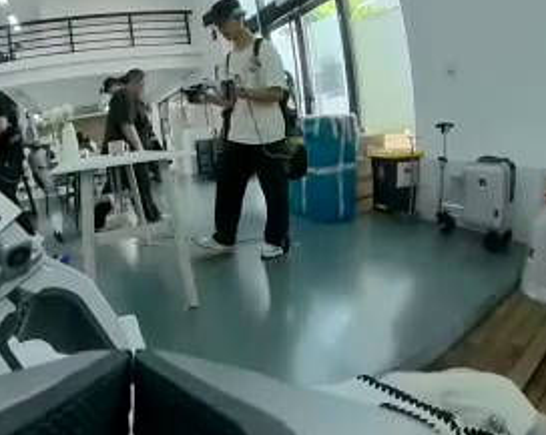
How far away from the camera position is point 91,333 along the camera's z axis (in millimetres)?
191

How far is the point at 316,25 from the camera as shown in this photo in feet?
11.741

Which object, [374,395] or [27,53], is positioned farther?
[27,53]

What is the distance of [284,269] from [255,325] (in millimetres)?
569

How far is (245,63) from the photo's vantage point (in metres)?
1.683

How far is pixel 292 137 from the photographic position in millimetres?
1843

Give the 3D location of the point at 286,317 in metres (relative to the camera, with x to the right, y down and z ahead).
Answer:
(0.074, 0.448, 1.401)

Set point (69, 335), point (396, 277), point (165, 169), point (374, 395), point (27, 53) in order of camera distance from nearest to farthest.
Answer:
point (69, 335)
point (374, 395)
point (165, 169)
point (396, 277)
point (27, 53)

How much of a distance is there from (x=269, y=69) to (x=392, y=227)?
1.559 metres

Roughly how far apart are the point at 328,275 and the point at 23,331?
68.24 inches

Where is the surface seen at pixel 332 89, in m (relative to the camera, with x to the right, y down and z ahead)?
(0.773, -1.503, 3.687)

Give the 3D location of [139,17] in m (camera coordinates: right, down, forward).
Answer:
(-2.235, -3.922, 4.766)

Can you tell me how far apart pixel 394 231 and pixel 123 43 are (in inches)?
212.87

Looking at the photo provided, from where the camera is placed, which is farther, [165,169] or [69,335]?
[165,169]

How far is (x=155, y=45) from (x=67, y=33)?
5.710 feet

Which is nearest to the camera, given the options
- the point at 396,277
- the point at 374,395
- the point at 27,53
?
the point at 374,395

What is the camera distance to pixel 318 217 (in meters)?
2.704

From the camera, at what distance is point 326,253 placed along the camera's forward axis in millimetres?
2084

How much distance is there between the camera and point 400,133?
122.82 inches

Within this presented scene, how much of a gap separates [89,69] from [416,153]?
16.724 feet

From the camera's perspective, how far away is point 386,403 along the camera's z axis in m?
0.610

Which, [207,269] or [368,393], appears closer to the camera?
[368,393]

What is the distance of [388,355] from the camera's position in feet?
3.887
